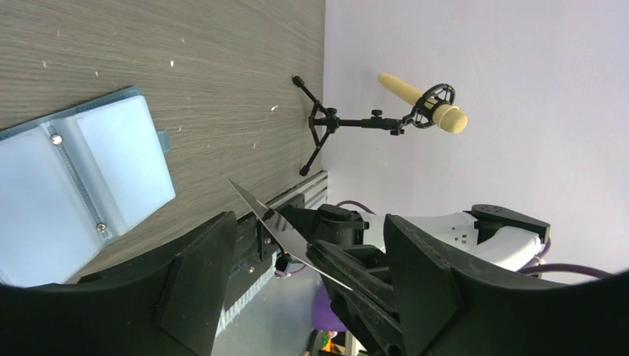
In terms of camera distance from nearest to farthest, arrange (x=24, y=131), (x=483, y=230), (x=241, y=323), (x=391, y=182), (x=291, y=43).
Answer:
(x=24, y=131) → (x=241, y=323) → (x=483, y=230) → (x=291, y=43) → (x=391, y=182)

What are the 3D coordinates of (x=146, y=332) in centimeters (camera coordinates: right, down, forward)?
(-3.6, 3.3, 6.8)

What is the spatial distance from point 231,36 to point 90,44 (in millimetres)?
191

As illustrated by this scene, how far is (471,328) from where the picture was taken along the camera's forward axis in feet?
0.216

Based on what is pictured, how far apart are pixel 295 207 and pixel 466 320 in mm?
568

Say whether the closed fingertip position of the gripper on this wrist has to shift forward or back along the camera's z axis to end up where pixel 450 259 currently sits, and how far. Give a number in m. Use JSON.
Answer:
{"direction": "back", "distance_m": 0.062}

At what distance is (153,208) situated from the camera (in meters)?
0.273

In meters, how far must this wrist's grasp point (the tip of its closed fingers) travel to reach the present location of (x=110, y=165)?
0.170

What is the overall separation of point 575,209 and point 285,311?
2.221ft

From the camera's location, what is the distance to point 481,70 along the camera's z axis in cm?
70.9

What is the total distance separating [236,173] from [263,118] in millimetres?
109

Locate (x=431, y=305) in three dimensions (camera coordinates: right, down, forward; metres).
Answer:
(0.032, 0.035, 0.087)

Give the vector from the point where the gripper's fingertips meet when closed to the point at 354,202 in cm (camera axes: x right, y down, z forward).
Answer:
(11.0, 4.4, 71.6)

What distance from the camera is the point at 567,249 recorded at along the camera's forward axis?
2.408ft

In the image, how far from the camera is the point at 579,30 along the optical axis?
64.1cm

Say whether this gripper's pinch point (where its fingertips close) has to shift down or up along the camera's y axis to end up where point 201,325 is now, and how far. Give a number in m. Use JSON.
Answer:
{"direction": "down", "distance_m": 0.028}

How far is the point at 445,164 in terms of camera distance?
77.5 cm

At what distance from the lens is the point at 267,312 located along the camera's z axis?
0.561m

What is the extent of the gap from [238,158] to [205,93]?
4.16 inches

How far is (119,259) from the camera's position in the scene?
0.263 metres

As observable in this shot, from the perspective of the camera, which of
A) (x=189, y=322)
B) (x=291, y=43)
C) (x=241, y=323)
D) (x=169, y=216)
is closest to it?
(x=189, y=322)

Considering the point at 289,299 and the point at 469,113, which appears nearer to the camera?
the point at 289,299

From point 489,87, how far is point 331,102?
0.368 meters

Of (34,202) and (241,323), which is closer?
(34,202)

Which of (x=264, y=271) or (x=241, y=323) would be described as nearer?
(x=241, y=323)

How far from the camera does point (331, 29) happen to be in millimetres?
786

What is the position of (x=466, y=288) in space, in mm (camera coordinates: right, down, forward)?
(33, 24, 68)
